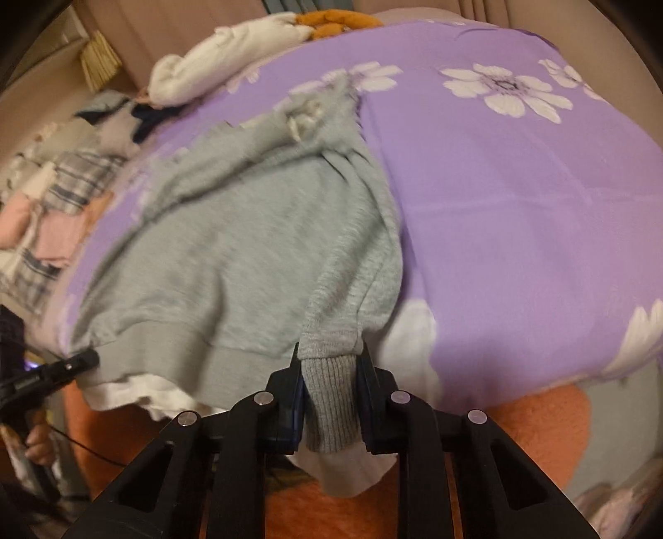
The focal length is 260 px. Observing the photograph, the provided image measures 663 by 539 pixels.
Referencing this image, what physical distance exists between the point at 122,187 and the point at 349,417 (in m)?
0.856

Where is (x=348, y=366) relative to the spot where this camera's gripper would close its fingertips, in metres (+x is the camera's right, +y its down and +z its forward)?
(0.006, -0.005, -0.034)

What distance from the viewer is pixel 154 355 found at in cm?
15.1

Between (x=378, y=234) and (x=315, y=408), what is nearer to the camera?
(x=315, y=408)

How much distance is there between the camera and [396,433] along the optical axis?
6.7 centimetres

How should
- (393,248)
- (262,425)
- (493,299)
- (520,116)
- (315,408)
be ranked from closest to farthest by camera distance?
1. (262,425)
2. (315,408)
3. (493,299)
4. (393,248)
5. (520,116)

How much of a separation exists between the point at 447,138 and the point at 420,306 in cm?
17.6

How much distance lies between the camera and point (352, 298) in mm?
136

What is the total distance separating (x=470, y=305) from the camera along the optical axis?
12.5cm

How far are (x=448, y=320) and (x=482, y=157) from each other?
0.505ft

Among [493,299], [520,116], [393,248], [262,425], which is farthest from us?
[520,116]

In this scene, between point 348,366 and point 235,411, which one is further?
point 348,366

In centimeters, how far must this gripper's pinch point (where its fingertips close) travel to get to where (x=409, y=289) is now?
5.7

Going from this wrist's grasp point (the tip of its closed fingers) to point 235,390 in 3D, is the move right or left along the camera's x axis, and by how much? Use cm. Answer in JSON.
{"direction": "left", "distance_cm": 5.9}

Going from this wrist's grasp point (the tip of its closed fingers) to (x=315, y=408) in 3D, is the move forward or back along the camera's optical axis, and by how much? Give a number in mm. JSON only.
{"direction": "back", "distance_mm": 39}

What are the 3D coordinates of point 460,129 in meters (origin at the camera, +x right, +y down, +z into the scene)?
(0.131, -0.158, 0.200)

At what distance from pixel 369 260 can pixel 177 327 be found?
0.142 metres

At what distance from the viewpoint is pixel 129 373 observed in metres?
0.148

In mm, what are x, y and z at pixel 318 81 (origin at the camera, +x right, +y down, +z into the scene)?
(-26, -415, 401)

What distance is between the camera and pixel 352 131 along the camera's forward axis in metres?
0.218

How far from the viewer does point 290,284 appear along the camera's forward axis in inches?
6.47

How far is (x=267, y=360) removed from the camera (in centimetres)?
14.4

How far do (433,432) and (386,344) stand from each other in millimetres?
70

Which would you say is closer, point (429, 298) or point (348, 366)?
point (348, 366)

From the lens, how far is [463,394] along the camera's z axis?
0.106m

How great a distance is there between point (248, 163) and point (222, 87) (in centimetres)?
61.3

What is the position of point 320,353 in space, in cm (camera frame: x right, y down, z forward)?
(-0.4, 2.6, 9.5)
